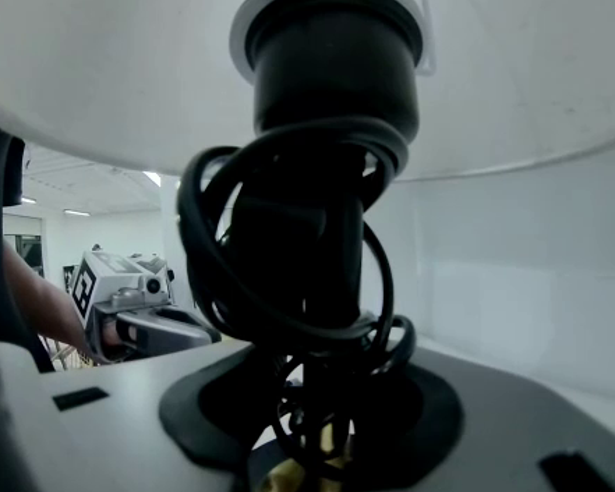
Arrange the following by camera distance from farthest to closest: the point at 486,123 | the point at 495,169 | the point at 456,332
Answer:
the point at 456,332, the point at 495,169, the point at 486,123

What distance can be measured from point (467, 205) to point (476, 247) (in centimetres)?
9.4

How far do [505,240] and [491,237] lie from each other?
1.18 inches

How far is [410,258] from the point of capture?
0.508 meters

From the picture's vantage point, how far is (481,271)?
1.202 feet

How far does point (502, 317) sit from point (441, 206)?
28.5cm

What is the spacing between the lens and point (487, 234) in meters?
0.347

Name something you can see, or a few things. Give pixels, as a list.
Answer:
- black socket (329, 60)

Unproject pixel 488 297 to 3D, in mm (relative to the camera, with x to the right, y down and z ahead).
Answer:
(384, 118, 355)

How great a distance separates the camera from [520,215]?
0.277 metres

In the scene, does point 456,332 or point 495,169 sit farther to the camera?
point 456,332

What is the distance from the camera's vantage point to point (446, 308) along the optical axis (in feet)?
1.495

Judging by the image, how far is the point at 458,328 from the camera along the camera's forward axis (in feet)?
1.403

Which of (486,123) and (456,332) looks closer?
(486,123)

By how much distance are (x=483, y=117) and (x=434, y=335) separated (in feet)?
1.702

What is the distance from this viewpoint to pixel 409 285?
20.07 inches

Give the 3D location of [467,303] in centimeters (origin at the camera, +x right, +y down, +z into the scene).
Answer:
(36.6, 13.9, 40.3)

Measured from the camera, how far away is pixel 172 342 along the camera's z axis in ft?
0.543
